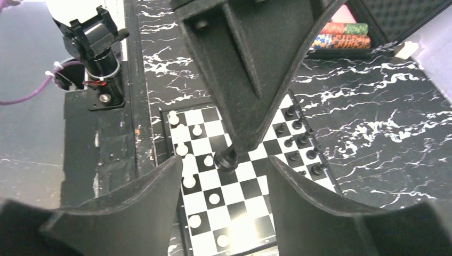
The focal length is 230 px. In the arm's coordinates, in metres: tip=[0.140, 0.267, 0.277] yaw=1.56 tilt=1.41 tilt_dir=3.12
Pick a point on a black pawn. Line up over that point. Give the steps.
Black pawn: pixel (311, 154)
Spot straight below the gripper: (223, 161)
Offset right in the picture ≈ 0.184 m
Offset up in the picture ≈ 0.124 m
Picture right, in the arm's axes = (cos(yaw), sin(yaw)) = (cos(1.56), sin(1.56)) = (0.011, 1.000)
Picture up, in the arm's axes = (-sin(yaw), cos(yaw)) = (-1.000, 0.011)
Move = offset right * picture right + offset up * picture up = 0.184 * (0.011, 1.000) + 0.124 * (-1.000, 0.011) = (-0.122, 0.185) m
New position = tip + move = (0.140, 0.267) + (-0.122, 0.185) = (0.018, 0.452) m
Length of the move = sqrt((-0.122)^2 + 0.185^2) = 0.222 m
Lined up before the move (within 0.02 m)? 0.222 >= 0.02, so no
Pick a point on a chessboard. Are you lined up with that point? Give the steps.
Chessboard: pixel (225, 213)
Spot straight below the gripper: (223, 161)
Offset right in the picture ≈ 0.025 m
Offset up in the picture ≈ 0.016 m, after correcting for the viewing angle (in raw pixels, the point is below the landing spot)
Picture right, in the arm's axes = (cos(yaw), sin(yaw)) = (cos(1.56), sin(1.56)) = (0.011, 1.000)
Picture up, in the arm's axes = (-sin(yaw), cos(yaw)) = (-1.000, 0.011)
Move = offset right * picture right + offset up * picture up = 0.025 * (0.011, 1.000) + 0.016 * (-1.000, 0.011) = (-0.016, 0.025) m
New position = tip + move = (0.140, 0.267) + (-0.016, 0.025) = (0.124, 0.292) m
Length of the move = sqrt((-0.016)^2 + 0.025^2) = 0.030 m
Lined up (within 0.02 m)? 0.030 >= 0.02, so no
